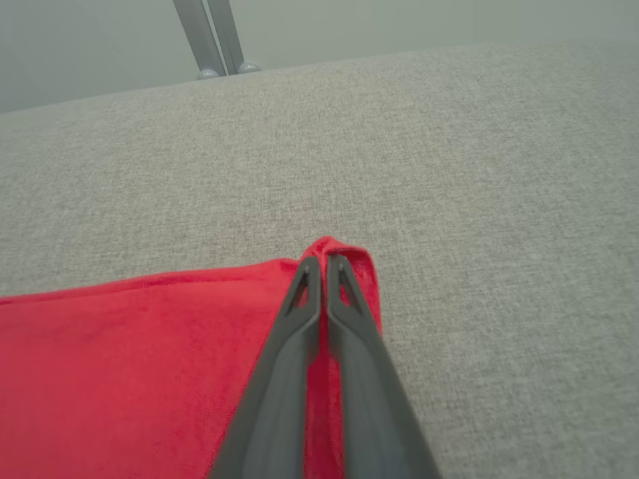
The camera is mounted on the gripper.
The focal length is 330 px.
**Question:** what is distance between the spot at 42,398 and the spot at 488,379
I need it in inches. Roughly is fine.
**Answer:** The distance is about 6 inches.

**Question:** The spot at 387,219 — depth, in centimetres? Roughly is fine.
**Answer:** Around 15 centimetres.

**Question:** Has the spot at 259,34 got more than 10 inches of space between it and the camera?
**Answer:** yep

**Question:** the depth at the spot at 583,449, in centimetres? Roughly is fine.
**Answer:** Close to 10 centimetres.

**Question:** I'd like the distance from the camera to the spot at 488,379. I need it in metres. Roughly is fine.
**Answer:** Close to 0.11 metres.

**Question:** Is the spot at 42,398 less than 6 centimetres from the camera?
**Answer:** nope

